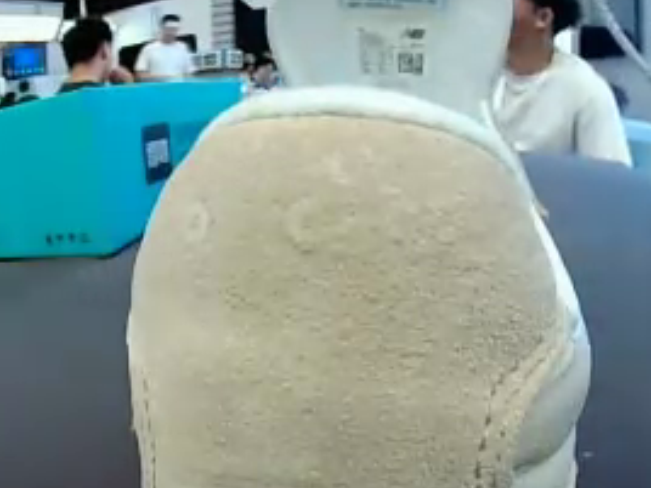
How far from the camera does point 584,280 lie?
31.6cm

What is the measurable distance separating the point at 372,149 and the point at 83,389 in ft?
0.698

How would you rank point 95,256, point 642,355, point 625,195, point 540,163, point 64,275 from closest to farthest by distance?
1. point 642,355
2. point 64,275
3. point 95,256
4. point 625,195
5. point 540,163

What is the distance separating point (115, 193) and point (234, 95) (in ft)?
1.009

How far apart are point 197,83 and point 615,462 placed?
1.798 feet

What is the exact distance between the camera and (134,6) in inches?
266.90

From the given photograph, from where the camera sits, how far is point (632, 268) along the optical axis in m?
0.337

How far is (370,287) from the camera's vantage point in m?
0.057

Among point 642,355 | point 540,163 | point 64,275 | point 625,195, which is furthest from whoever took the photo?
point 540,163

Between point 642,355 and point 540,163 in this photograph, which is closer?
point 642,355

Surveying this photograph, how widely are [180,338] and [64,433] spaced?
165 millimetres

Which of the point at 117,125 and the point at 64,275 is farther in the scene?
the point at 117,125

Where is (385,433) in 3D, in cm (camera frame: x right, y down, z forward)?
(0.7, 2.2, 5.6)

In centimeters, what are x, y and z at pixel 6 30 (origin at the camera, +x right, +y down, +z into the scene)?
(-451.6, -317.2, 580.6)

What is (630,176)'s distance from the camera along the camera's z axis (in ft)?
2.371

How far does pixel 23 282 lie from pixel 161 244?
14.59 inches

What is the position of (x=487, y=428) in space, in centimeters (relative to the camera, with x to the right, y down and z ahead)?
(1.9, 2.2, 5.6)

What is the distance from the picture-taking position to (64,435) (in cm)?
18.2

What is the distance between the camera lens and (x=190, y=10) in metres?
6.575

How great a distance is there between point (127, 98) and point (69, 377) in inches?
10.91

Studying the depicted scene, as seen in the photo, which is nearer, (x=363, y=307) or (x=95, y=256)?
(x=363, y=307)

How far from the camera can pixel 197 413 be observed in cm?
6.0

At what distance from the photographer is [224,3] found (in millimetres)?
6501
